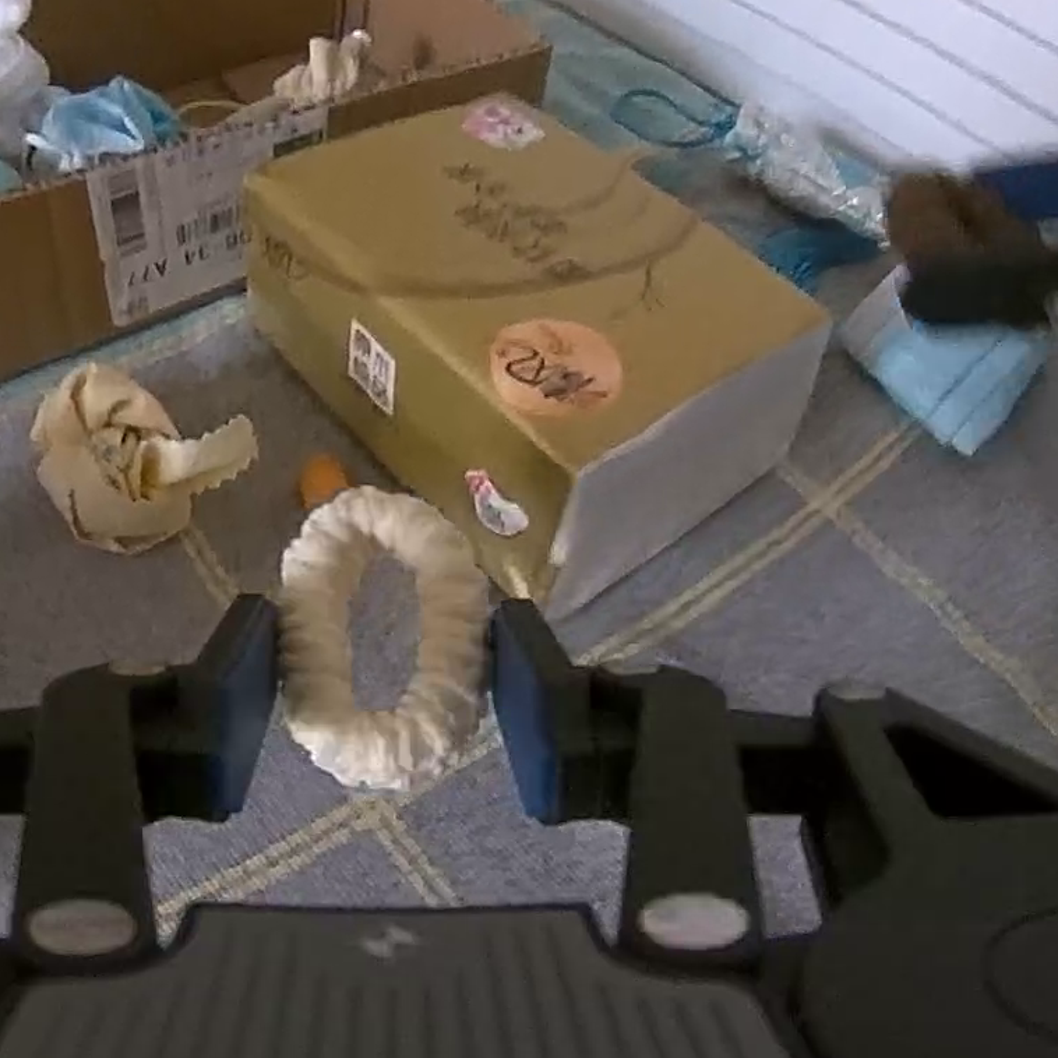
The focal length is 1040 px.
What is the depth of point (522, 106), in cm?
31.2
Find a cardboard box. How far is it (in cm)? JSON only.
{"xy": [565, 359], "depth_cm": 22.7}
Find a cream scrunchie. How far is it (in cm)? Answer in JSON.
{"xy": [371, 750], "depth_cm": 13.8}
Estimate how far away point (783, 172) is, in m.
0.36
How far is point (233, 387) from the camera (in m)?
0.30
